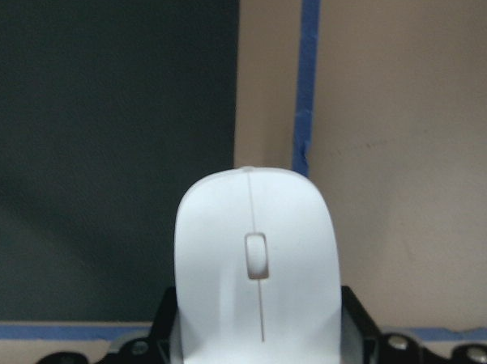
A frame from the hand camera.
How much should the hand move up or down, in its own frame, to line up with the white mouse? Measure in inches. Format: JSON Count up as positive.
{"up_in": 0.8}
